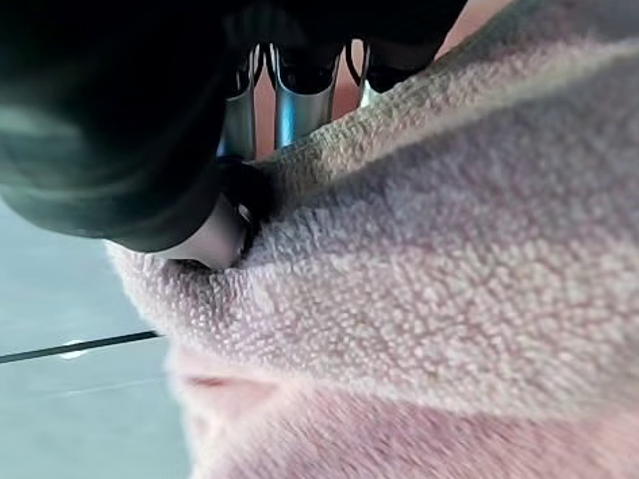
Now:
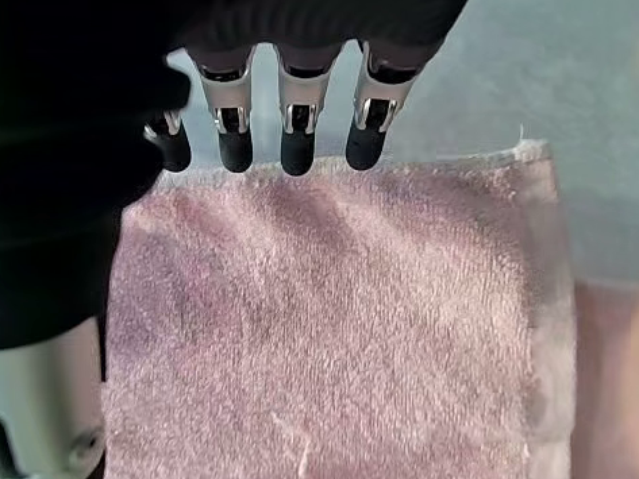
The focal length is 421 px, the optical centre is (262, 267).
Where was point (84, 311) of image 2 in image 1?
on the gripper
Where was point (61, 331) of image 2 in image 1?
on the gripper
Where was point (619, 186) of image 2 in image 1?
out of view
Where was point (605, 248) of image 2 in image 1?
out of view
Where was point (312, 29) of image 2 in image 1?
on the gripper
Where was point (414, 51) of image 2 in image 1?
on the gripper
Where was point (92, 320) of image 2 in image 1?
on the gripper
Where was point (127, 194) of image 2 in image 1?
on the gripper
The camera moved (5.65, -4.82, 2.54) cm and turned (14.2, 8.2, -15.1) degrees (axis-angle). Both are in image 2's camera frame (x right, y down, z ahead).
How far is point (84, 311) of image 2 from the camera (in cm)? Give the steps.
In image 1: it moves with the camera, so can't triangulate
Depth by eye ~ 6.3 cm
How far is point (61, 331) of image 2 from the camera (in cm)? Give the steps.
In image 1: it moves with the camera, so can't triangulate
Depth by eye ~ 6.0 cm
